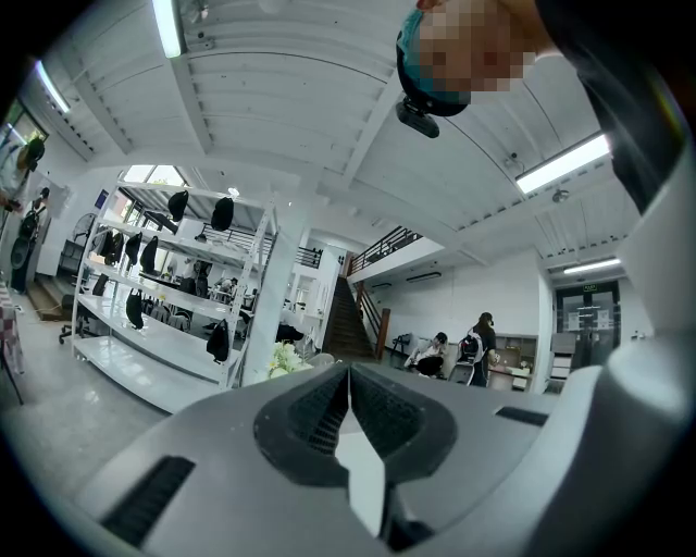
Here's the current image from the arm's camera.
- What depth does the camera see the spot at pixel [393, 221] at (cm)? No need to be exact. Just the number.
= 231
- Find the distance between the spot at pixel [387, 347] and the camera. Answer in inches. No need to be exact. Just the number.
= 191
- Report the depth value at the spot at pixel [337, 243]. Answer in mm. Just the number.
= 5840
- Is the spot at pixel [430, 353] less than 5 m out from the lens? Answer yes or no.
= yes
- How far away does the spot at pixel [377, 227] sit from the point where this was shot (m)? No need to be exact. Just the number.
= 4.97
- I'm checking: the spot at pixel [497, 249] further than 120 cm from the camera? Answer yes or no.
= yes
